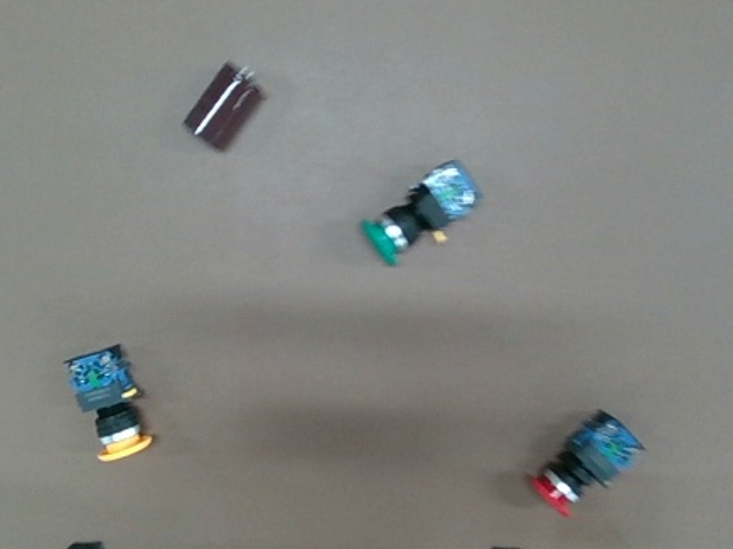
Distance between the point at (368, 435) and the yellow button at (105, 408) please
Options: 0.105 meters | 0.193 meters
0.193 meters

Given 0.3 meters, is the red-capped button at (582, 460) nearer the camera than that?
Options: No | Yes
No

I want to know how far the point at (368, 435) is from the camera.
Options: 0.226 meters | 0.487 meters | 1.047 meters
0.487 meters

